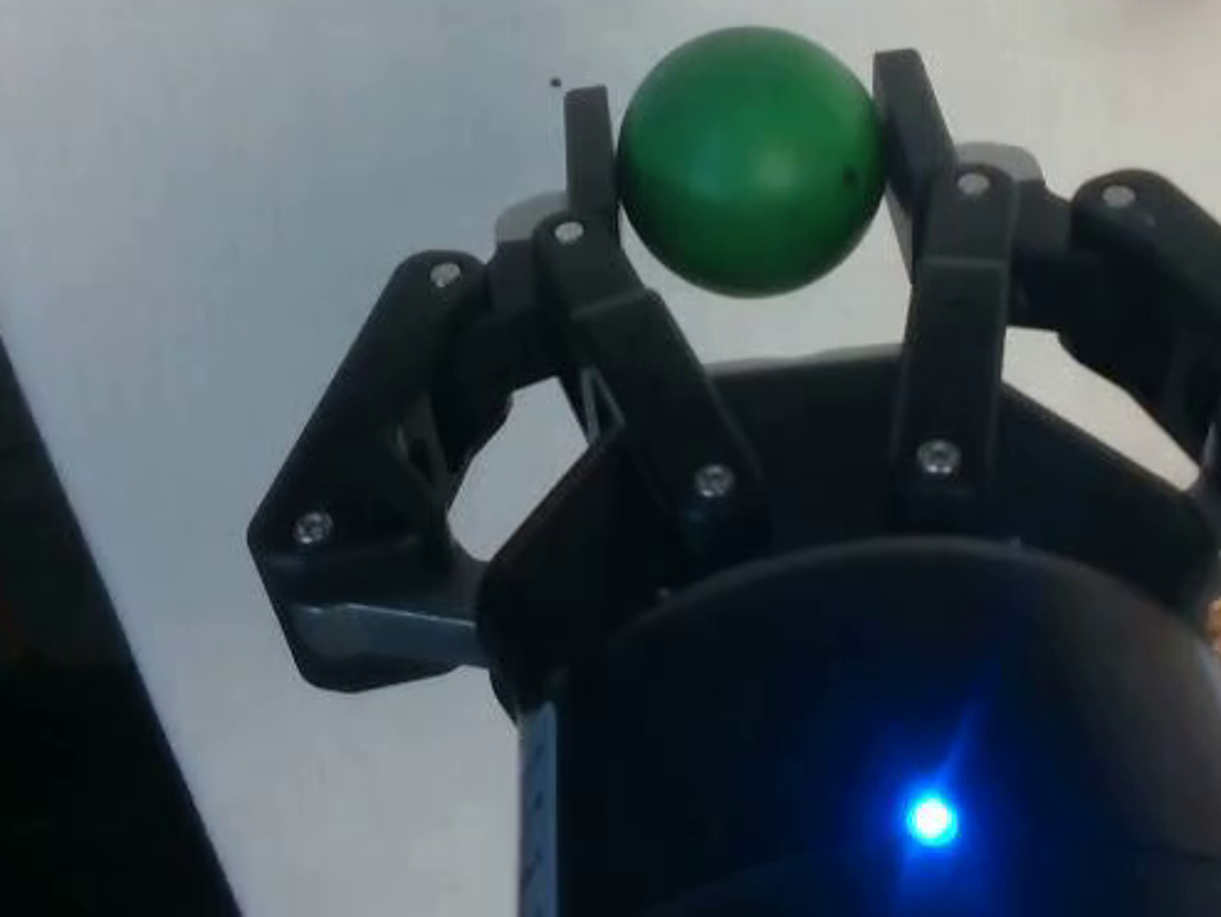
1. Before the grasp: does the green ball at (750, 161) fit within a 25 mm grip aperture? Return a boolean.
False
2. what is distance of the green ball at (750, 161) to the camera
Depth: 195 mm.
